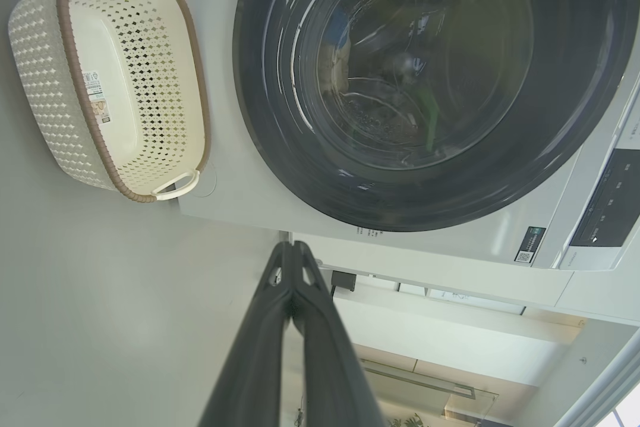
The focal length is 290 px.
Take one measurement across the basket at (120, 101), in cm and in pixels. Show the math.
Real size ≈ 25.1 cm
Endpoints: (29, 101), (206, 101)
Size in the image = 206 − 29 = 177 px
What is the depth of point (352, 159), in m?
0.486
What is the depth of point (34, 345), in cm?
39.6
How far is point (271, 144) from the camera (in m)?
0.478
